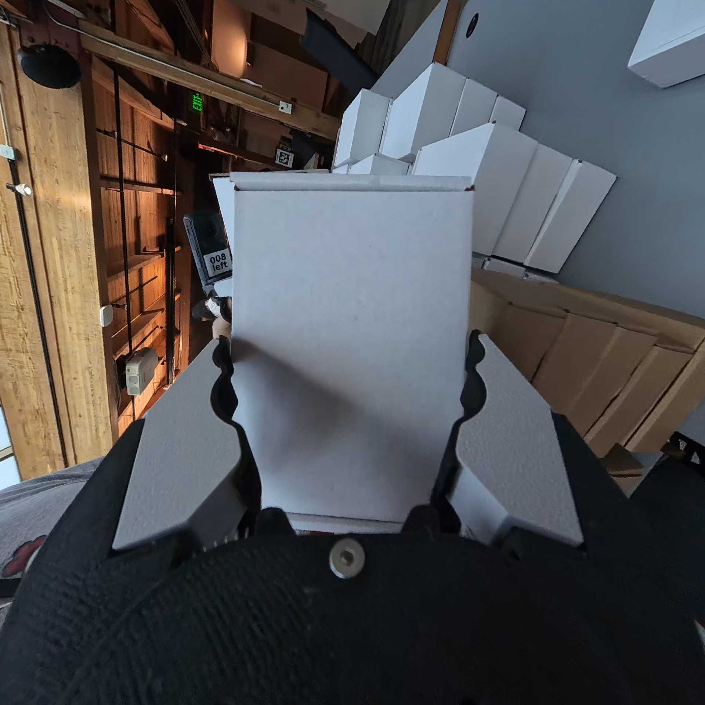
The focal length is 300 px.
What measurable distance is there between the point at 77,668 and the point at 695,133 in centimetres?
45.6

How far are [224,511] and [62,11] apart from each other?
4568 mm

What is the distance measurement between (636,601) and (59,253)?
4.743 meters

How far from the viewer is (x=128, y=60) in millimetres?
2766

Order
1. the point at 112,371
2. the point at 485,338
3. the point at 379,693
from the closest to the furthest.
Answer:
1. the point at 379,693
2. the point at 485,338
3. the point at 112,371

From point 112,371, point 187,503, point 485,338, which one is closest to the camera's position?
point 187,503

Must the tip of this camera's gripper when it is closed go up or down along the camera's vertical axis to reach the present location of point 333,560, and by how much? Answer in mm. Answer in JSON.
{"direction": "down", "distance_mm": 49}

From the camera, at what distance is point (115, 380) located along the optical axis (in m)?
4.206

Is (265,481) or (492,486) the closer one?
(492,486)

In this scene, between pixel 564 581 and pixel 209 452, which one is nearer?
pixel 564 581

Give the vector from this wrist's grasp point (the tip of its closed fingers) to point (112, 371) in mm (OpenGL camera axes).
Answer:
(-3329, -280, -3946)

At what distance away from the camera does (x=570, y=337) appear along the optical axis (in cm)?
17.4

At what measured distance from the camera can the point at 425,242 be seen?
0.399 ft

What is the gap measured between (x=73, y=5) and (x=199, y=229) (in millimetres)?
4175

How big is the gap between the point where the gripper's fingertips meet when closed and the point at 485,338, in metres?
0.065

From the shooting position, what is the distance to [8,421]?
393.9cm

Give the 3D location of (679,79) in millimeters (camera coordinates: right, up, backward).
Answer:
(288, 240, -260)

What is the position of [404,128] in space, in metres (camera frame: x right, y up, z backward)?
(0.078, 0.336, -0.444)

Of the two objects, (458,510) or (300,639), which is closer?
(300,639)

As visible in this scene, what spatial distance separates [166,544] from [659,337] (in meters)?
0.298

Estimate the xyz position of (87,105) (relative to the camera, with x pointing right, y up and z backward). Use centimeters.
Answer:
(-257.2, 240.4, -287.6)

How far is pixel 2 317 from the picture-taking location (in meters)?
3.421

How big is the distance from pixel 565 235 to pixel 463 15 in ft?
2.172

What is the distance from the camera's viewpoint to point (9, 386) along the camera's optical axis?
3.762 m

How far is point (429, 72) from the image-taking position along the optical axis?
1.269 feet

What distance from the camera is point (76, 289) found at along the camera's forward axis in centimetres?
345.6

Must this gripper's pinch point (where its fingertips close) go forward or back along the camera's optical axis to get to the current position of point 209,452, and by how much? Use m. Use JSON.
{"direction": "back", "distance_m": 0.080}
